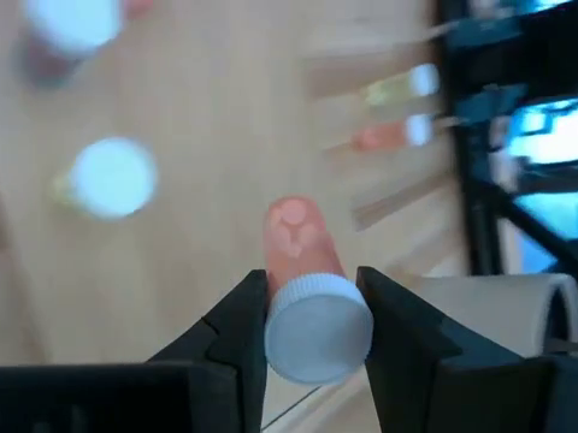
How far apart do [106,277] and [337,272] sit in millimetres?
133

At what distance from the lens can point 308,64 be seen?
0.332m

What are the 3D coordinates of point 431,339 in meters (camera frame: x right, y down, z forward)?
(0.024, 0.021, 0.067)

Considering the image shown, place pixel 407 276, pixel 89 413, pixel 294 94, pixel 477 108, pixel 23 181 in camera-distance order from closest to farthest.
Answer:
pixel 89 413 < pixel 23 181 < pixel 294 94 < pixel 407 276 < pixel 477 108

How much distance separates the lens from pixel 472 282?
1.343 feet

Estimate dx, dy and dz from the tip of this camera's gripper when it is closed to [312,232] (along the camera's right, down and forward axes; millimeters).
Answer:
(1, -15, 5)

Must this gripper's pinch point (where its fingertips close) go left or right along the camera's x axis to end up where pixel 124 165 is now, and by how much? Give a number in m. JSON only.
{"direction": "left", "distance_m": 0.060}

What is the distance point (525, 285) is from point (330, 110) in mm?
240

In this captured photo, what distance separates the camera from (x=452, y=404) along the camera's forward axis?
0.055 meters

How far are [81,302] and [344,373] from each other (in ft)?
0.462

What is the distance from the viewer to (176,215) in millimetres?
207

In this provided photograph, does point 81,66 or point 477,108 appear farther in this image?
point 477,108

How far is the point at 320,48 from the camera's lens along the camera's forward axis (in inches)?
13.40

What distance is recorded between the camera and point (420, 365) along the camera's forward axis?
0.063m

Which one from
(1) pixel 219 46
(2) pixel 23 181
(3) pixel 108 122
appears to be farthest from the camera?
(1) pixel 219 46

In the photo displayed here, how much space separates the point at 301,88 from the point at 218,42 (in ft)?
0.217

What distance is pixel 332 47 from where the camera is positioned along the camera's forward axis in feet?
1.151

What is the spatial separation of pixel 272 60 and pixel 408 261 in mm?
285

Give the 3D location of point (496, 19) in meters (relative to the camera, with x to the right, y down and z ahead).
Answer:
(0.255, -0.243, 0.490)

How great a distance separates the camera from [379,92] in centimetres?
38.2

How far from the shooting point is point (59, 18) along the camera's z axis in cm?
11.5

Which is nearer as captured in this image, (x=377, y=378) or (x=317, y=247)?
(x=377, y=378)

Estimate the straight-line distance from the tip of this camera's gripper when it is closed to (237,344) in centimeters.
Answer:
4.7

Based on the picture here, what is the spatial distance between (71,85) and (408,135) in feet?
0.854

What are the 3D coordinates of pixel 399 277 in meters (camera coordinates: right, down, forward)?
(0.120, 0.066, 0.430)

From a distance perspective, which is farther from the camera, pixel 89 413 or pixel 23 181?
pixel 23 181

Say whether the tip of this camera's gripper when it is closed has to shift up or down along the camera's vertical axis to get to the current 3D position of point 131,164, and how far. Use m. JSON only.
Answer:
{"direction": "up", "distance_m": 0.038}
